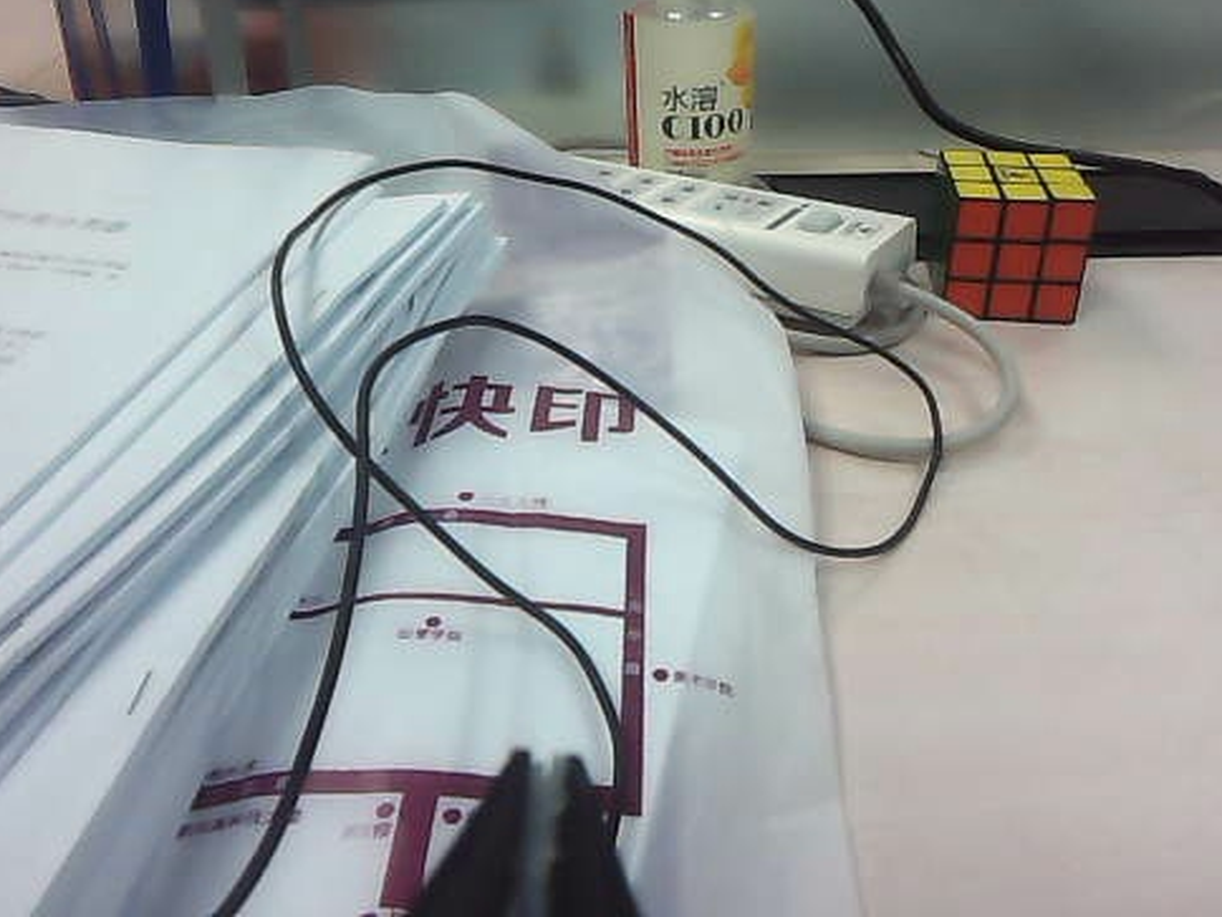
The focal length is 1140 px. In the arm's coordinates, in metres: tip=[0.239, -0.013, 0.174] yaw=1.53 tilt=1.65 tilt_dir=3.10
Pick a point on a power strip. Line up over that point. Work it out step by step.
Power strip: pixel (778, 228)
Going straight down, the gripper lands: below the image
Offset right in the image ≈ 0.053 m
Offset up in the image ≈ 0.379 m
Image right, in the arm's axes = (cos(yaw), sin(yaw)) = (cos(1.53), sin(1.53)) = (0.041, 0.999)
Image up, in the arm's axes = (-sin(yaw), cos(yaw)) = (-0.999, 0.041)
Move = offset right * image right + offset up * image up = 0.053 * (0.041, 0.999) + 0.379 * (-0.999, 0.041) = (-0.376, 0.068) m
New position = tip + move = (0.239, -0.013) + (-0.376, 0.068) = (-0.137, 0.055) m
Length of the move = sqrt((-0.376)^2 + 0.068^2) = 0.382 m
Lined up before moving (within 0.02 m)? 0.382 >= 0.02, so no
